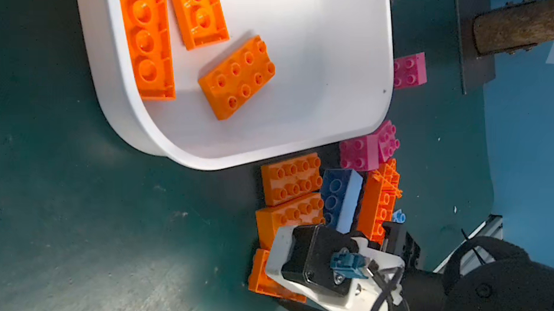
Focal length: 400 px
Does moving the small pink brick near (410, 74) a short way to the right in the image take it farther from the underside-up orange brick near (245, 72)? yes
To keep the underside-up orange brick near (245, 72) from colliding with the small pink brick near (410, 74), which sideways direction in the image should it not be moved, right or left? right
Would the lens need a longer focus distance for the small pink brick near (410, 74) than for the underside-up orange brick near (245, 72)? yes
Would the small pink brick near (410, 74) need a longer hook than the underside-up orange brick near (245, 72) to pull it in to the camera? yes
